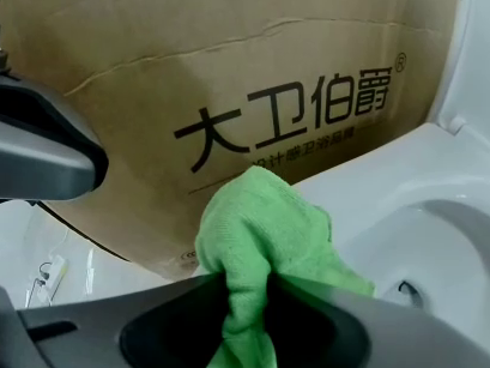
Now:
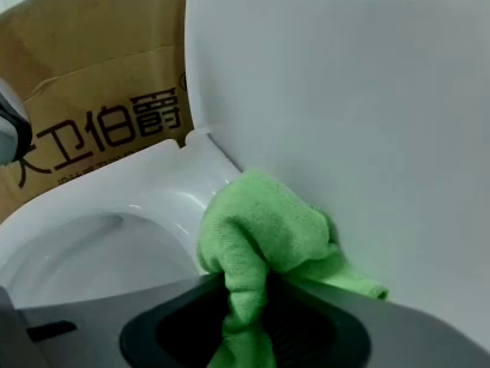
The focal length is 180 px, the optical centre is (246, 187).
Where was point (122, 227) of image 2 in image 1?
hidden
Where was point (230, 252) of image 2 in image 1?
moved
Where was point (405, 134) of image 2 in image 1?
out of view
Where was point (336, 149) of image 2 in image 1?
out of view
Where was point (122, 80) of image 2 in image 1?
[360, 48]
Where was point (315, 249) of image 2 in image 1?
moved
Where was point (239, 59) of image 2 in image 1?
out of view
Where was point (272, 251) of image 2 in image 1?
moved
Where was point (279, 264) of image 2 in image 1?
moved
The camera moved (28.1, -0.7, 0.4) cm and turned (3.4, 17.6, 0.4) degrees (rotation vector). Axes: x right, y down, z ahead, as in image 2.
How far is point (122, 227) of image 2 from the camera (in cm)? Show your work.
Match in image 1: hidden, so can't triangulate
Depth by eye ~ 23.7 cm
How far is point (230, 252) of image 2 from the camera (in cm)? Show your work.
Match in image 1: it moved, so can't triangulate
Depth by eye ~ 9.1 cm
